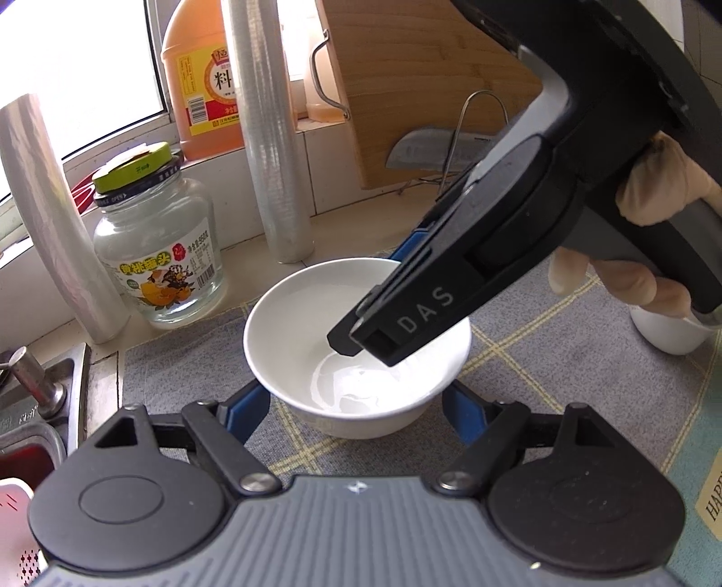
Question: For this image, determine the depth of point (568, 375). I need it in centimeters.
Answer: around 19.9 cm

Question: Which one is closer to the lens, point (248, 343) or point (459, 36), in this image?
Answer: point (248, 343)

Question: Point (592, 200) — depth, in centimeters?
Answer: around 7.6 cm

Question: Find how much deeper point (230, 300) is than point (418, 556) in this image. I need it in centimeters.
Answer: around 25.4 cm

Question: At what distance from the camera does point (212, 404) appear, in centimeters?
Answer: around 10.5 cm

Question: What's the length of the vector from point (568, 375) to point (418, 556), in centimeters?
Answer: around 21.3 cm

